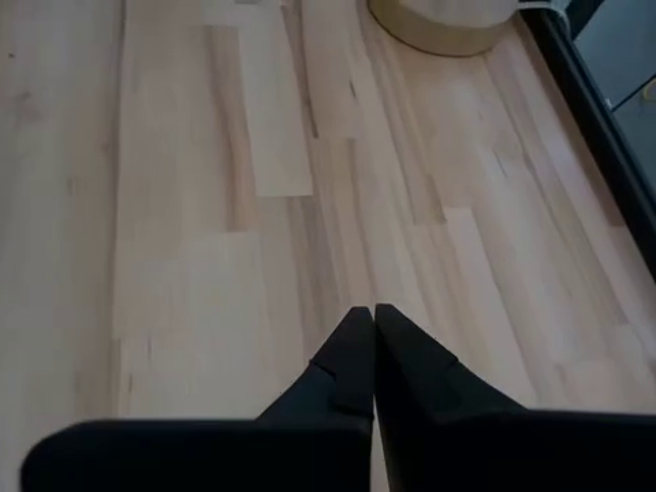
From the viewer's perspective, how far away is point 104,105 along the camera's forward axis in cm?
32.6

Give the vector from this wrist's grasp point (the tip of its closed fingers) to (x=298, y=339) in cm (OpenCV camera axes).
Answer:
(-2.6, 3.8, 16.6)

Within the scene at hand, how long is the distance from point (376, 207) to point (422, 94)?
0.128 metres

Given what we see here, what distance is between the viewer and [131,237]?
28.5 cm

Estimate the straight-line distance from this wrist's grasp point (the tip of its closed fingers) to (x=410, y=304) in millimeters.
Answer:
197

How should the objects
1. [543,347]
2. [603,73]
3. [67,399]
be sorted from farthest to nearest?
1. [603,73]
2. [543,347]
3. [67,399]

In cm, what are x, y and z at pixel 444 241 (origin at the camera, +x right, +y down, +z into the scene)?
(8.5, -0.3, 32.7)

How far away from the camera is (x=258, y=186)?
31.9cm

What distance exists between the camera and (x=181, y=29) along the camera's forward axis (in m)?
0.374

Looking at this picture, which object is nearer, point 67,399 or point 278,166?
point 67,399

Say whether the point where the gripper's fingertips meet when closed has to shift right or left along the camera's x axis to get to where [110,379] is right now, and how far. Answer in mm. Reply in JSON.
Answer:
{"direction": "left", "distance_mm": 130}

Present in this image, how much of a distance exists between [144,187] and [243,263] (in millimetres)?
88

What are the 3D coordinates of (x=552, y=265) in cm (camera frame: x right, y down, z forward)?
(16.7, 1.5, 33.4)

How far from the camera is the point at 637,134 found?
1708 mm

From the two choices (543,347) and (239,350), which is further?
(543,347)

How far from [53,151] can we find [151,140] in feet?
0.213

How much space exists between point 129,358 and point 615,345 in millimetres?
321

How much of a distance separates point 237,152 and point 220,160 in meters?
0.014

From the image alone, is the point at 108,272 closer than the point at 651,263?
Yes

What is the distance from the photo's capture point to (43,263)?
0.267m

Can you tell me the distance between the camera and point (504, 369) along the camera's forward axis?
290mm

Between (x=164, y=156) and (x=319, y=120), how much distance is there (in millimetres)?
122

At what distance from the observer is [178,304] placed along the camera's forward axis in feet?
0.890

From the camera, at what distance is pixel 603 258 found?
0.345m

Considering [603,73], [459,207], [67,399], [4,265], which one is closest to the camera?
[67,399]

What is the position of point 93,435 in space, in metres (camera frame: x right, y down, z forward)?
(-0.019, 0.015, 0.036)

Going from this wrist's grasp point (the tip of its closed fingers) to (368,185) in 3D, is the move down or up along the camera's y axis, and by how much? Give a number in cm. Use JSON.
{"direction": "up", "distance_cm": 6.5}
